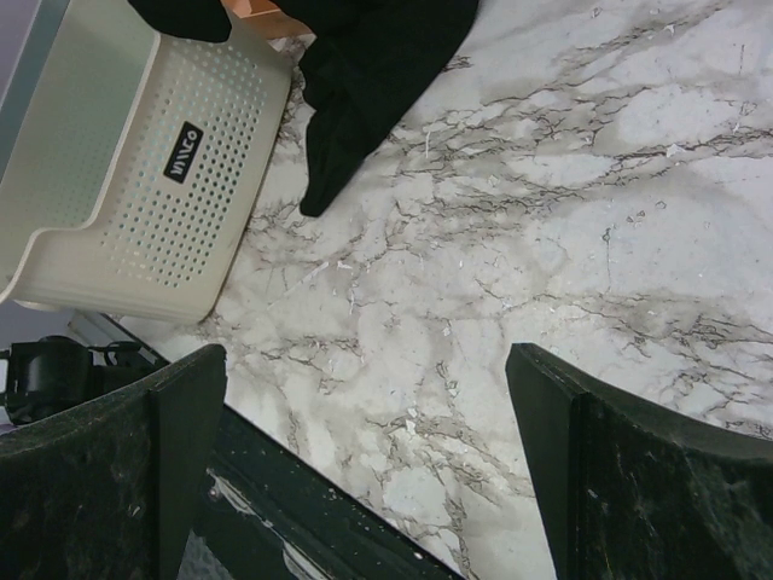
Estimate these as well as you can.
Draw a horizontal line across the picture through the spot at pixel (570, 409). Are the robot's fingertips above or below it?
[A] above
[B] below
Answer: A
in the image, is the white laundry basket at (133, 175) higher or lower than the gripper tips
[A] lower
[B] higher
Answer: B
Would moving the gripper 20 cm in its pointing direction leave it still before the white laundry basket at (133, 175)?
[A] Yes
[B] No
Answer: A
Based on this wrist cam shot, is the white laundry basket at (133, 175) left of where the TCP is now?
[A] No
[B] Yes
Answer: B
